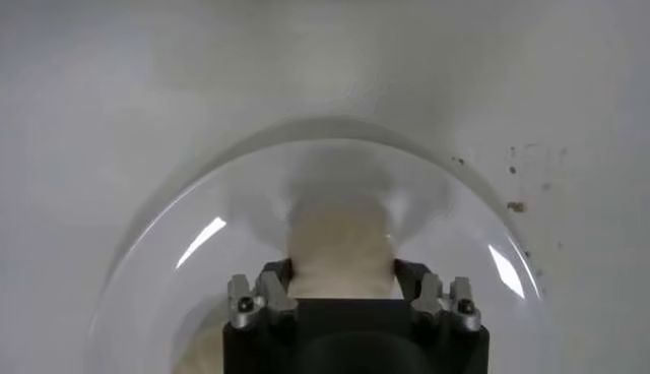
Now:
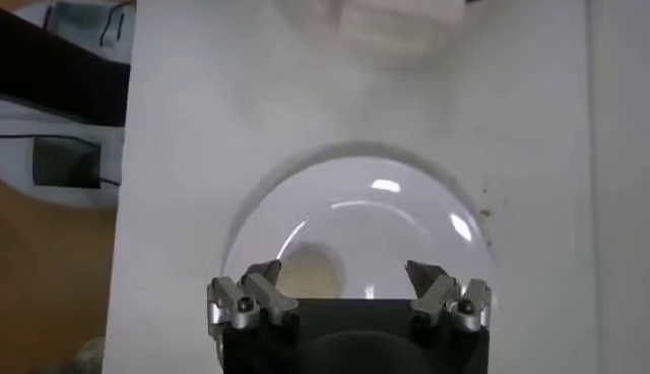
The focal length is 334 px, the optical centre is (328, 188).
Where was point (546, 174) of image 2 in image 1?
[605, 136]
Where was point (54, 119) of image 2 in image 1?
out of view
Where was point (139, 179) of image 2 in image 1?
out of view
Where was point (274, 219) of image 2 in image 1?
[169, 264]
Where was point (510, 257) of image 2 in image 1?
[563, 273]
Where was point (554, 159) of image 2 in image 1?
[613, 111]
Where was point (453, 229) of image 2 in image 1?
[471, 242]
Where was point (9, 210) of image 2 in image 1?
out of view
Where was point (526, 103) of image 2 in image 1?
[562, 29]
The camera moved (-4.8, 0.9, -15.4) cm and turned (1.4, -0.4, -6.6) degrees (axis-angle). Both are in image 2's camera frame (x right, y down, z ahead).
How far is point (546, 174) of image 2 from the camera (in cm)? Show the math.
In image 1: (605, 136)
Lens distortion: small
Without the rotation = (605, 136) rotated by (-1.4, 0.4, 6.6) degrees = (612, 176)
Disparity in x = 612 - 546 = 66 px
Pixels from centre = 612 - 328 = 284 px
Depth = (focal length · move right - pixels from centre · move ahead) / disparity = (334 · (-4.8) - 284 · (-15.4)) / 66 = (-1603.2 - (-4373.6)) / 66 = 2770.4 / 66 = 42.0 cm
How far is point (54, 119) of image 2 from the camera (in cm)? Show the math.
In image 1: out of view, so can't triangulate
Depth by eye ≈ 88.2 cm
